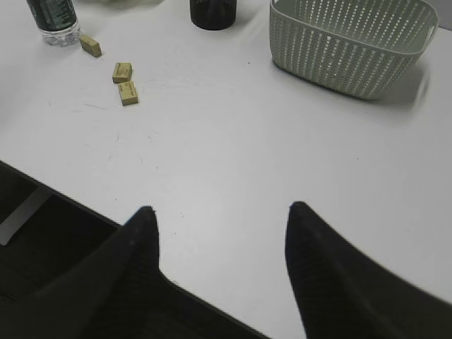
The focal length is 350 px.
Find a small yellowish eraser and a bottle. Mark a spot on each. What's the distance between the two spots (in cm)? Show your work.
Small yellowish eraser: at (123, 68), depth ~ 48.7 cm
Bottle: at (55, 18), depth ~ 49.5 cm
Difference in the image plane ~ 12.2 cm
Depth difference = 49.5 - 48.7 = 0.8 cm
Straight-line distance = sqrt(difference in the image plane**2 + depth difference**2) = sqrt(12.2**2 + 0.8**2) = 12.2 cm
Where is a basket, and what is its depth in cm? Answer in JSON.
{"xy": [354, 47], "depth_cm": 42.0}
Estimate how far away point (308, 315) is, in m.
0.099
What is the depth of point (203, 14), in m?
0.555
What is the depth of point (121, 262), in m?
0.082
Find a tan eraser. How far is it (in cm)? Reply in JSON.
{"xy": [128, 92], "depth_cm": 46.1}
